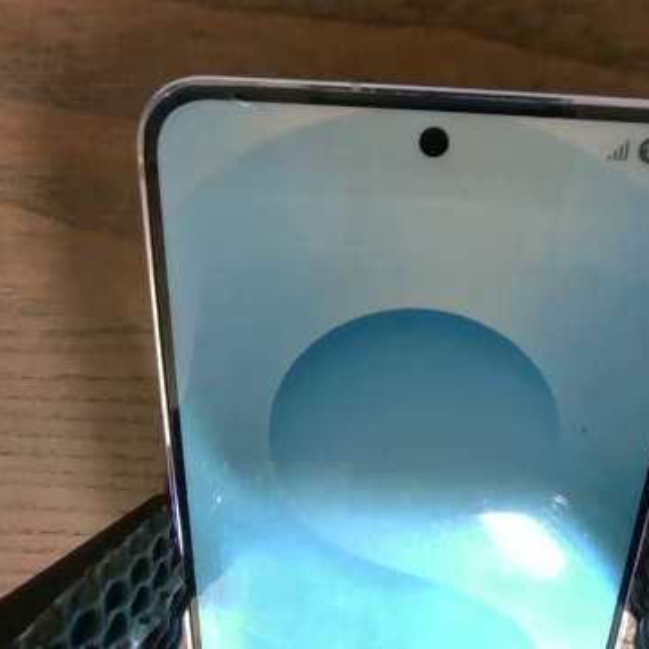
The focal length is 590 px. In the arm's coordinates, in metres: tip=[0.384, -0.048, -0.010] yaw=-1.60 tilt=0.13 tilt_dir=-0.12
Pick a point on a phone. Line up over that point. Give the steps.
Phone: pixel (429, 246)
Where the gripper would land: (395, 532)
Gap right in the image ≈ 0.004 m
Gap up in the image ≈ 0.048 m
Image right, in the arm's axes = (cos(yaw), sin(yaw)) = (cos(-1.60), sin(-1.60)) = (-0.029, -1.000)
Image up, in the arm's axes = (-sin(yaw), cos(yaw)) = (1.000, -0.029)
Move = gap right × image right + gap up × image up = 0.004 × (-0.029, -1.000) + 0.048 × (1.000, -0.029) = (0.048, -0.005) m
New position = tip + move = (0.384, -0.048) + (0.048, -0.005) = (0.432, -0.053) m
Length of the move = √(0.048² + (-0.005)²) = 0.048 m
Lined up already (within 0.02 m)? 0.048 ≥ 0.02, so no
